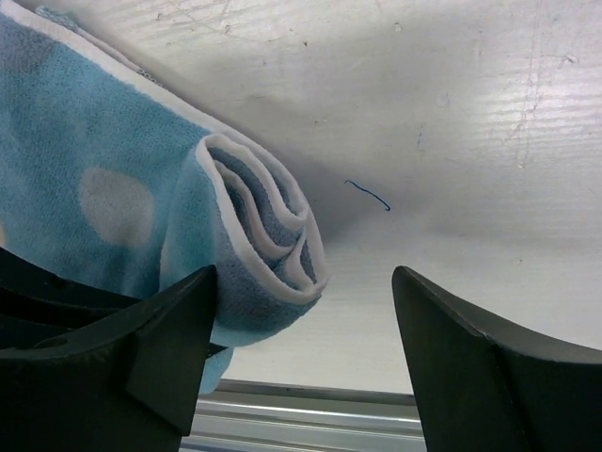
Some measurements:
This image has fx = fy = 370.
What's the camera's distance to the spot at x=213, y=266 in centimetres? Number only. 14.1
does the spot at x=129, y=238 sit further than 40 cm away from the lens no
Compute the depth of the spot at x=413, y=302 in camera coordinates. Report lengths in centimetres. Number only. 11.6
